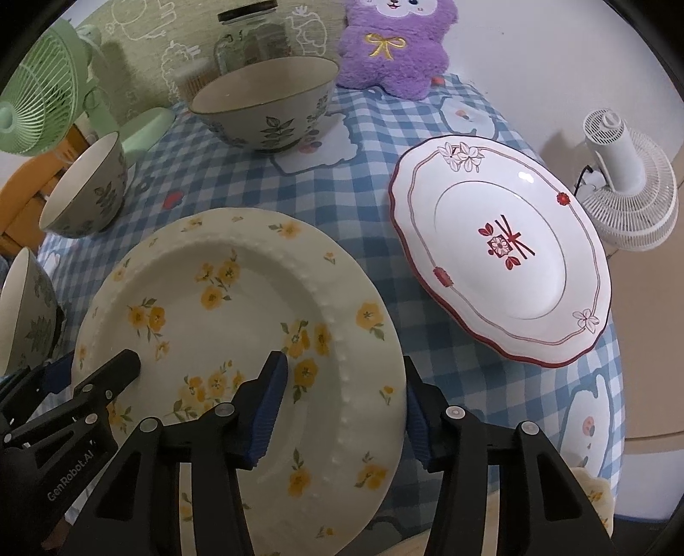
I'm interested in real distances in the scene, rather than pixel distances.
| measured distance the point at (462, 341) to the point at (286, 114) | 18 cm |
| proximity winner the point at (273, 171) vs the point at (337, 77) | the point at (337, 77) |
| the point at (462, 341) z-depth | 14 cm |
| Euclidean the point at (337, 77)–the point at (273, 171) | 9 cm |
